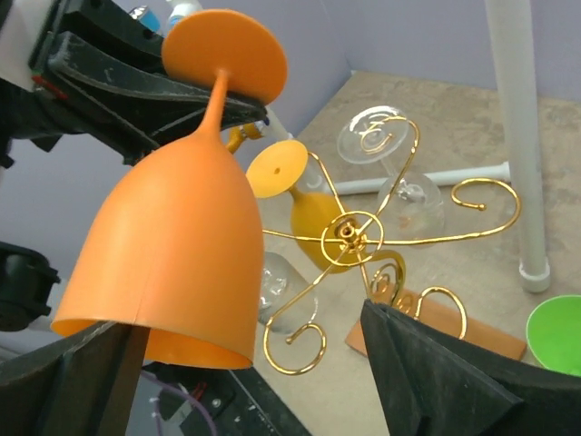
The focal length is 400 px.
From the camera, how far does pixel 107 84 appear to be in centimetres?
21.6

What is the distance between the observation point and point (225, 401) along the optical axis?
0.674m

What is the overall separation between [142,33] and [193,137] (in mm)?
97

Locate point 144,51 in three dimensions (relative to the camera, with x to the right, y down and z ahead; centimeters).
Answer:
(-8.8, -10.0, 23.1)

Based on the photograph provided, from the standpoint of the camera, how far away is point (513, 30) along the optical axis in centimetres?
27.5

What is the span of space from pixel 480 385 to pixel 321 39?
101.1 centimetres

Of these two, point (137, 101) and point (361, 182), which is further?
point (361, 182)

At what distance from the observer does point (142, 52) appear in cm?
23.1

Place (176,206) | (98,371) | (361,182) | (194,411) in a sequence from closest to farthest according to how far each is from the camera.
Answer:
(98,371) < (176,206) < (194,411) < (361,182)

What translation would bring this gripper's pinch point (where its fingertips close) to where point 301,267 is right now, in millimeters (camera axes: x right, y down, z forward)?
(33, 68, 620)

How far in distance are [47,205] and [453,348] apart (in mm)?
805

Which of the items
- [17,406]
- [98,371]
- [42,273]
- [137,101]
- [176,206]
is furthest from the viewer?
[42,273]

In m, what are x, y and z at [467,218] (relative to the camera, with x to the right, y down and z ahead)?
(0.289, 0.001, 0.669)

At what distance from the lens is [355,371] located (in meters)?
0.610

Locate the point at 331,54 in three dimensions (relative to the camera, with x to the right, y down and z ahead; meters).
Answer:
(0.101, -0.410, 0.999)

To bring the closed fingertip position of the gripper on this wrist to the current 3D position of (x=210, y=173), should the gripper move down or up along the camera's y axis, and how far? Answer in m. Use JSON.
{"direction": "up", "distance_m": 0.047}

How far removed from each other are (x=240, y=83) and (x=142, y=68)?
0.062 meters

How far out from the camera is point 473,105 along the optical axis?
796 millimetres

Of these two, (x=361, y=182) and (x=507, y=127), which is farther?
(x=361, y=182)

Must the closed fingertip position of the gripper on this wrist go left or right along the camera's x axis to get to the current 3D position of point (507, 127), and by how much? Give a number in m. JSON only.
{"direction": "right", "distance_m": 0.194}

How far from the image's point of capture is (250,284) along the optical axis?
16.1cm

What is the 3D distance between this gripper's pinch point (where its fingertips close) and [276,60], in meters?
0.143

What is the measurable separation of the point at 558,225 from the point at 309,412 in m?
0.462

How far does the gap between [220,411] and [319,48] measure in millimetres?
829

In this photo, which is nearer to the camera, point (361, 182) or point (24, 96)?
point (24, 96)

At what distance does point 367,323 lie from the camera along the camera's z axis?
13.1 cm

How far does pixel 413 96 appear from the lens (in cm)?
88.8
